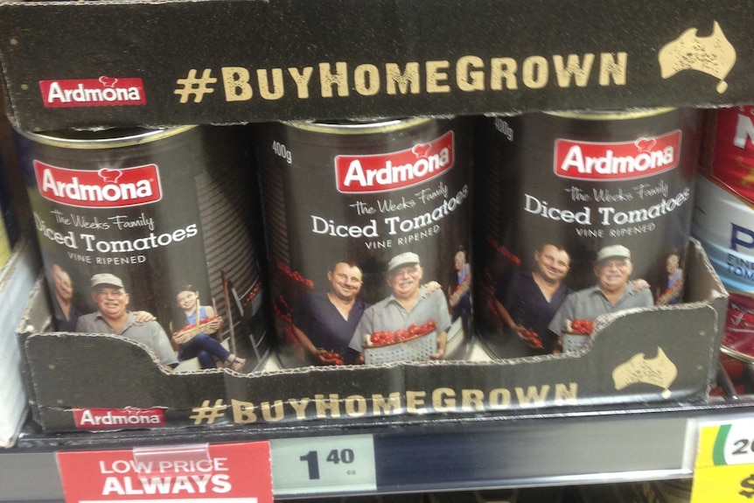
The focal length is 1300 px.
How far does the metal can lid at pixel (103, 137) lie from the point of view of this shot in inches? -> 17.9
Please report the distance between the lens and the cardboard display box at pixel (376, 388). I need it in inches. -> 18.2
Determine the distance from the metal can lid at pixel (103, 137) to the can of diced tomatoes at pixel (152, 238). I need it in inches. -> 1.5
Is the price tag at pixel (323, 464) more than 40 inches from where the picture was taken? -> no
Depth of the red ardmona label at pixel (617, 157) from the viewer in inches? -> 17.6
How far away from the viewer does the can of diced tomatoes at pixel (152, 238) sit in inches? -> 18.0
